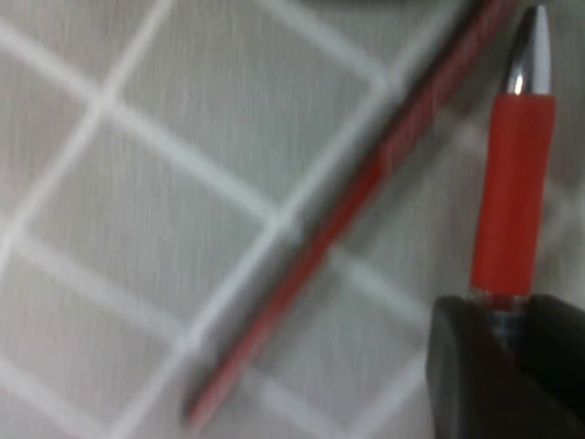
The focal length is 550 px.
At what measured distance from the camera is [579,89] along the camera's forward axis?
12.2 cm

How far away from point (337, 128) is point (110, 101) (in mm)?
56

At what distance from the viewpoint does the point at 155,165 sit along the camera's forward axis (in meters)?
0.138

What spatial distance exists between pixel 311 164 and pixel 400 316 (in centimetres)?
4.4

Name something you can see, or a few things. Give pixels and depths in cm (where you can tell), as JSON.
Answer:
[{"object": "cloth", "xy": [384, 240], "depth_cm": 13.5}, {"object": "chunky red pen", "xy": [511, 198]}]

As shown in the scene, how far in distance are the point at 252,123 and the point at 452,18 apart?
0.165 ft

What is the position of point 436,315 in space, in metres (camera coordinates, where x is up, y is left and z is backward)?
(-0.018, -0.030, -0.111)

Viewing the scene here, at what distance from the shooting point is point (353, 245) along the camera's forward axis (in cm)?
13.5

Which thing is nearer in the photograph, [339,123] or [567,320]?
[567,320]

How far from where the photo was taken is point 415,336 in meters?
0.137

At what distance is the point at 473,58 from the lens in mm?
123

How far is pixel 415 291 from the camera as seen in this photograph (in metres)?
0.135

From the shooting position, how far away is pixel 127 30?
133 millimetres

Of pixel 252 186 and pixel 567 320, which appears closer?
pixel 567 320

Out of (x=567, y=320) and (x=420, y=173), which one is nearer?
(x=567, y=320)

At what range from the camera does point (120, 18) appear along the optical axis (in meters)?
0.132

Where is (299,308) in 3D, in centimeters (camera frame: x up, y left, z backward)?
(-2.1, -0.4, -14.0)
